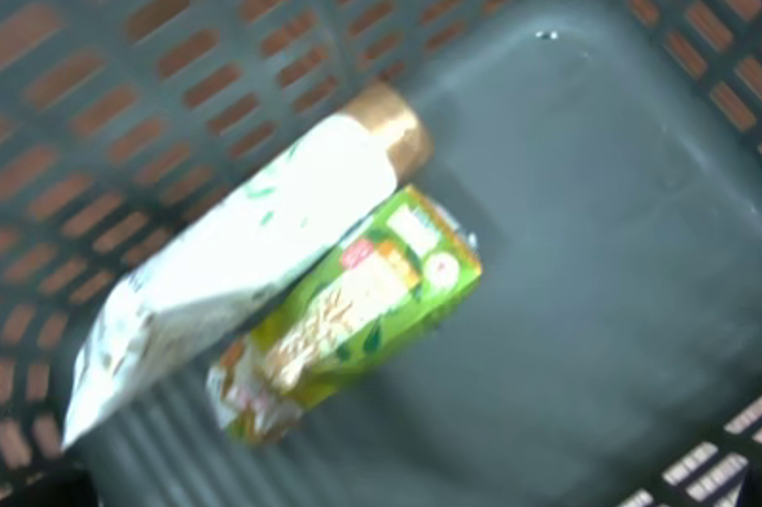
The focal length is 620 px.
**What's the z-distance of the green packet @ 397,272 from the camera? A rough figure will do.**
Its depth is about 27 centimetres.

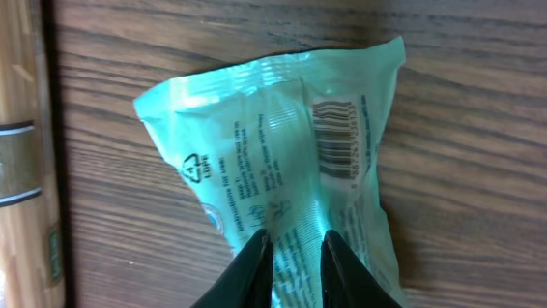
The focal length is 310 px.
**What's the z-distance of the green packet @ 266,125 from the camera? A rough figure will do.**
Its depth is about 10 centimetres.

